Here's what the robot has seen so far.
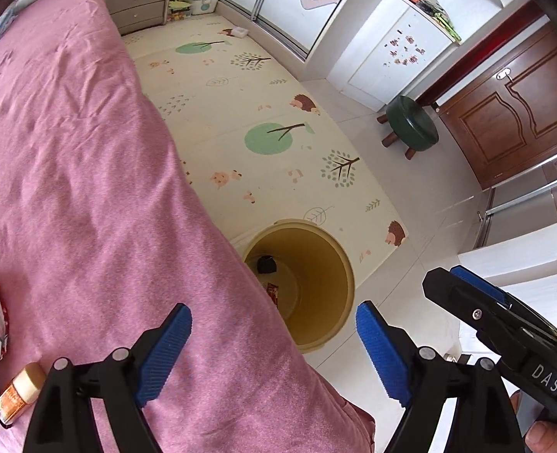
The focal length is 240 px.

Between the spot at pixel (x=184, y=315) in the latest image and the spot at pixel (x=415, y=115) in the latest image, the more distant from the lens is the spot at pixel (x=415, y=115) in the latest image.
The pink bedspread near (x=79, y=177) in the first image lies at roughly 7 in from the camera.
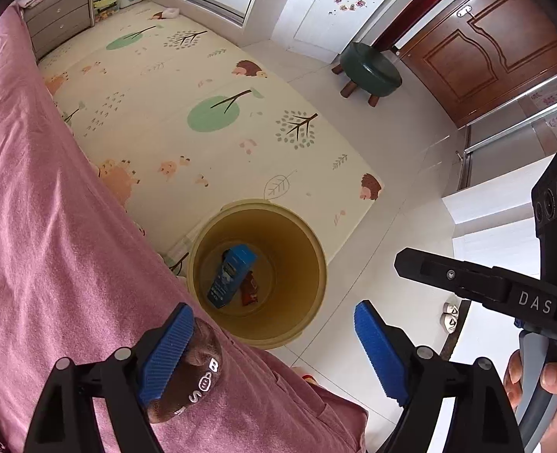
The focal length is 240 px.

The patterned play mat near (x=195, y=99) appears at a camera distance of 31 in.
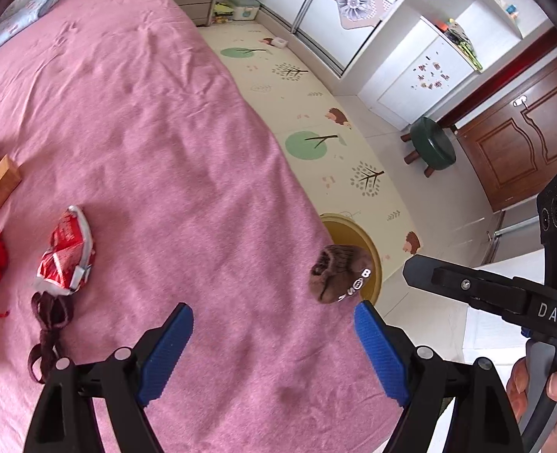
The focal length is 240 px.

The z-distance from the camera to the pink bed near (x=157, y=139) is 10 in.
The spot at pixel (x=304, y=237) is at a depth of 11 in.
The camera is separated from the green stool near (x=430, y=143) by 42 in.
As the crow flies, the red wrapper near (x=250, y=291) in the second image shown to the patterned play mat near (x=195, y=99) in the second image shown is 29 in.
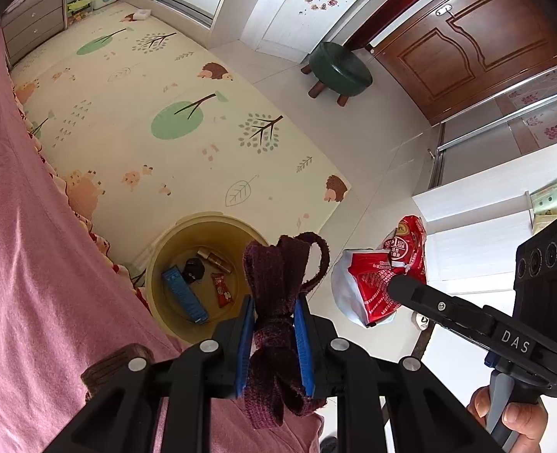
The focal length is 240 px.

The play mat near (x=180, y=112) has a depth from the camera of 30 in.
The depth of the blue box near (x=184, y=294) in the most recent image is 24 in.
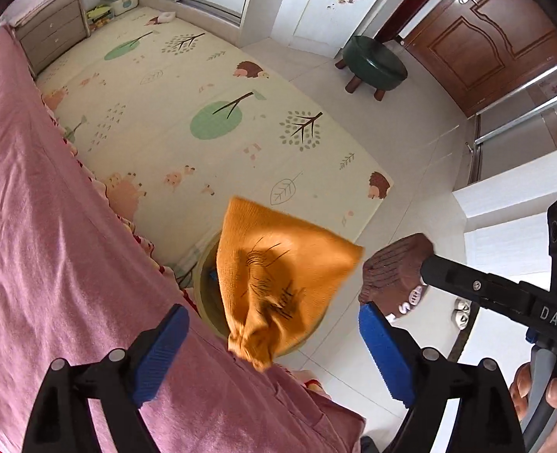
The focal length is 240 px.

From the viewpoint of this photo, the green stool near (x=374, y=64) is 33 in away.
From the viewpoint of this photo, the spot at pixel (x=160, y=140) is 28 in away.
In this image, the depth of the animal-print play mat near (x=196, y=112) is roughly 31 in.
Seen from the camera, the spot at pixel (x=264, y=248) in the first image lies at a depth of 27 in.
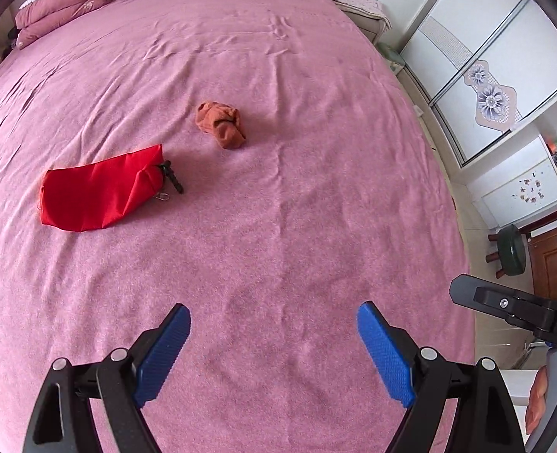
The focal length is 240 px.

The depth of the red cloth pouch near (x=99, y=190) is 9 in.
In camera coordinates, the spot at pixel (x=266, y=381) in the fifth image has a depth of 11 in.
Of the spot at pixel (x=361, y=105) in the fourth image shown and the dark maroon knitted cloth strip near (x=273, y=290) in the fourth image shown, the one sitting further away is the spot at pixel (x=361, y=105) in the fourth image shown.
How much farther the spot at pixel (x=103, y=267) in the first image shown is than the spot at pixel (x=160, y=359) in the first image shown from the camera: 4 in.
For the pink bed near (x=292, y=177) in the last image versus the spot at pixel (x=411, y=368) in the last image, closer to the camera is the spot at pixel (x=411, y=368) in the last image.
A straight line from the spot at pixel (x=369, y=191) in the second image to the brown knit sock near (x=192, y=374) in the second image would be 38 in long.
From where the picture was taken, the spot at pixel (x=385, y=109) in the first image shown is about 50 in away.
